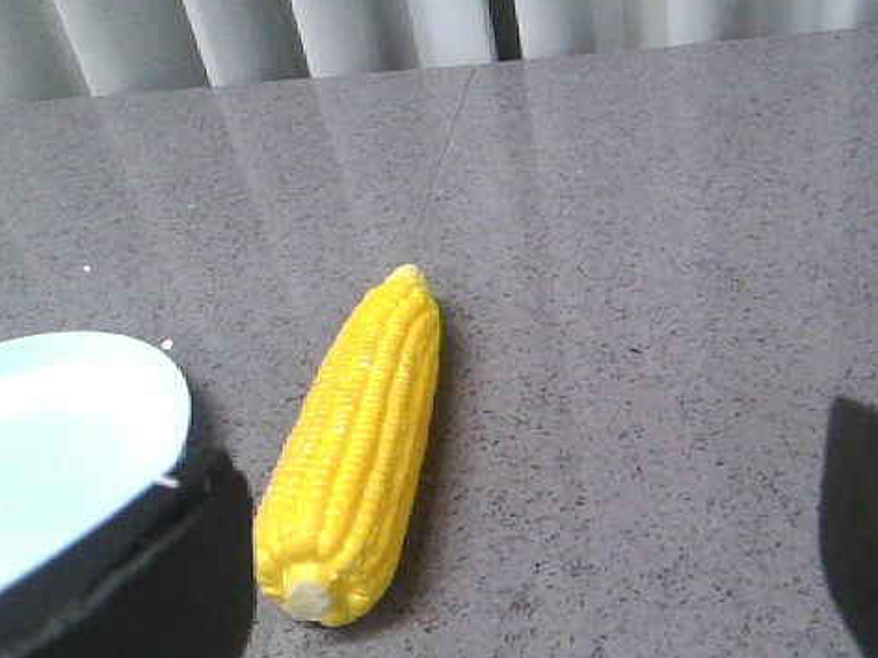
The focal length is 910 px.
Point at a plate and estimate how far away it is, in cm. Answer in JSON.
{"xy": [56, 424], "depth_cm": 41.1}
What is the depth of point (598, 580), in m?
0.310
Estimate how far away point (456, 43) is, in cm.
72.3
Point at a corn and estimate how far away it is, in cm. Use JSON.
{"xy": [333, 517], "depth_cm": 28.9}
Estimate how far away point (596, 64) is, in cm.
69.1
